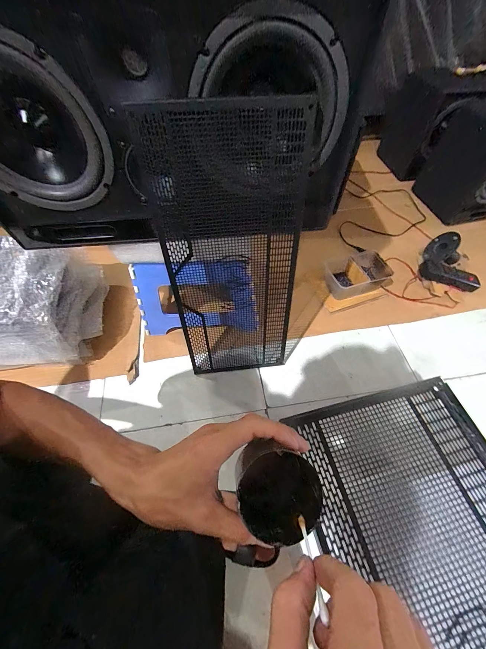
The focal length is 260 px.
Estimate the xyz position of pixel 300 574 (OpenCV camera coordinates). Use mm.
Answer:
(34, 146, 149)

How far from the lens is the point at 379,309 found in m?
0.77

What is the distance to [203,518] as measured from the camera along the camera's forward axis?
197 millimetres

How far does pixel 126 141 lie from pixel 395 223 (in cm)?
95.4

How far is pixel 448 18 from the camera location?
93.3 centimetres

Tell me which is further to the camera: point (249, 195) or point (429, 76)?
point (429, 76)

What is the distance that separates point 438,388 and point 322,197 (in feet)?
1.10

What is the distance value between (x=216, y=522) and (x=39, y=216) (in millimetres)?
504

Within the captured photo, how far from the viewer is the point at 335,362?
692mm

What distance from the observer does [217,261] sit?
18.05 inches

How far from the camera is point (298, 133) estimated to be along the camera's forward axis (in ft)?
1.13

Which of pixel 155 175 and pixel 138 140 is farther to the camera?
pixel 155 175

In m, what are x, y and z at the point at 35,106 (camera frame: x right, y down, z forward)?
(-0.268, -0.280, 0.328)

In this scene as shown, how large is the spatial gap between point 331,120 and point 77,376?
0.76m

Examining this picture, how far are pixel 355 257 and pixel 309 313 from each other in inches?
9.06

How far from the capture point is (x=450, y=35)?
96.2 cm

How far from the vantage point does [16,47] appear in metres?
0.27

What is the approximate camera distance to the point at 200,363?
65.1 cm

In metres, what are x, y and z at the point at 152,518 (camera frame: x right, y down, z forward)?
(-0.071, 0.154, 0.202)

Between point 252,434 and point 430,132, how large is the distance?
1293mm

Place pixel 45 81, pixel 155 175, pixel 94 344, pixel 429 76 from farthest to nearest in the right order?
pixel 429 76 → pixel 94 344 → pixel 155 175 → pixel 45 81

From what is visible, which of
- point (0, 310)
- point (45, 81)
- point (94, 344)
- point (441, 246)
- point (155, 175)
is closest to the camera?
point (45, 81)
